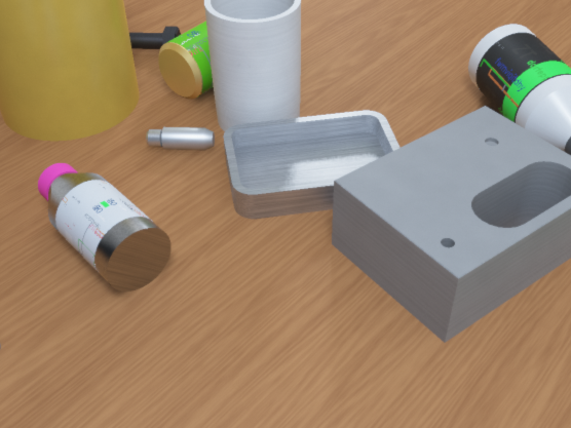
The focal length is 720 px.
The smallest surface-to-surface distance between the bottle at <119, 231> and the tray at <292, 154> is 3 inches.
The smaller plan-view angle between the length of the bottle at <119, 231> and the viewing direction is 40 deg.
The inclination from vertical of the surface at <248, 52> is 0 deg.
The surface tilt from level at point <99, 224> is 26 deg.
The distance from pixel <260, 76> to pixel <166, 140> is 4 inches.
